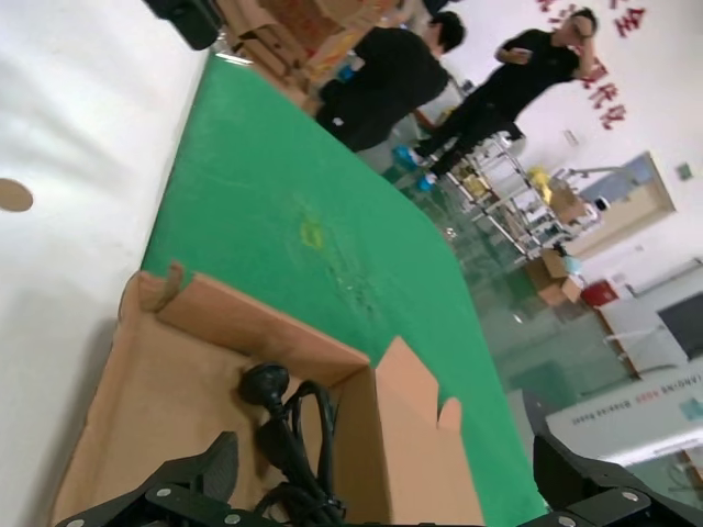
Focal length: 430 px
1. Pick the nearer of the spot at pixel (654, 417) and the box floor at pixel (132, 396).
box floor at pixel (132, 396)
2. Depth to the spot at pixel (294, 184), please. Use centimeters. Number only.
55.7
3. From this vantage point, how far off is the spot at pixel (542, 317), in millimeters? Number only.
4516
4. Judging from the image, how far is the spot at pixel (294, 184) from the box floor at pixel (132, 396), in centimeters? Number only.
35.6
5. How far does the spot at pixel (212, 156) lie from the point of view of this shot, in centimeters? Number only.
45.8
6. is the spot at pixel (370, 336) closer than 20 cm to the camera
no
